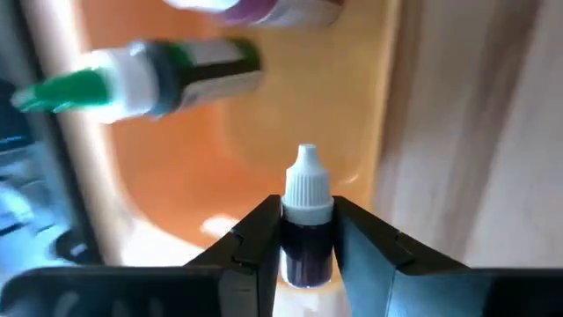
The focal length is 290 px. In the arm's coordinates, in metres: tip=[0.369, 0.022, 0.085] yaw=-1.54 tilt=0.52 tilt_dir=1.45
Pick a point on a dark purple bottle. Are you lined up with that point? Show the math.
Dark purple bottle: at (307, 251)
Where the gripper would land: (309, 210)
Gap right in the image ≈ 0.007 m
Gap up in the image ≈ -0.005 m
Image right, in the arm's axes = (cos(yaw), sin(yaw)) = (cos(-1.54), sin(-1.54)) = (0.031, -1.000)
Image up, in the arm's axes = (-sin(yaw), cos(yaw)) = (1.000, 0.031)
Move = gap right × image right + gap up × image up = 0.007 × (0.031, -1.000) + (-0.005) × (1.000, 0.031) = (-0.005, -0.007) m
Goal = tip + move = (0.369, 0.022) + (-0.005, -0.007) = (0.364, 0.015) m
Distance to move = √((-0.005)² + (-0.007)²) = 0.009 m
Lined up (within 0.02 m)? 0.009 < 0.02, so yes
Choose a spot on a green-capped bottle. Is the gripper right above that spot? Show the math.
Green-capped bottle: at (149, 76)
Where the gripper would land: (309, 210)
Gap right in the image ≈ -0.065 m
Gap up in the image ≈ 0.051 m
Image right, in the arm's axes = (cos(yaw), sin(yaw)) = (cos(-1.54), sin(-1.54)) = (0.031, -1.000)
Image up, in the arm's axes = (-sin(yaw), cos(yaw)) = (1.000, 0.031)
Move = gap right × image right + gap up × image up = -0.065 × (0.031, -1.000) + 0.051 × (1.000, 0.031) = (0.049, 0.067) m
Goal = tip + move = (0.369, 0.022) + (0.049, 0.067) = (0.418, 0.089) m
Distance to move = √(0.049² + 0.067²) = 0.083 m
Lined up (within 0.02 m)? 0.083 ≥ 0.02, so no
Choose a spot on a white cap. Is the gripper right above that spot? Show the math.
White cap: at (308, 187)
Where the gripper would land: (309, 210)
Gap right in the image ≈ 0.007 m
Gap up in the image ≈ 0.017 m
Image right, in the arm's axes = (cos(yaw), sin(yaw)) = (cos(-1.54), sin(-1.54)) = (0.031, -1.000)
Image up, in the arm's axes = (-sin(yaw), cos(yaw)) = (1.000, 0.031)
Move = gap right × image right + gap up × image up = 0.007 × (0.031, -1.000) + 0.017 × (1.000, 0.031) = (0.017, -0.006) m
Goal = tip + move = (0.369, 0.022) + (0.017, -0.006) = (0.386, 0.016) m
Distance to move = √(0.017² + (-0.006)²) = 0.018 m
Lined up (within 0.02 m)? 0.018 < 0.02, so yes
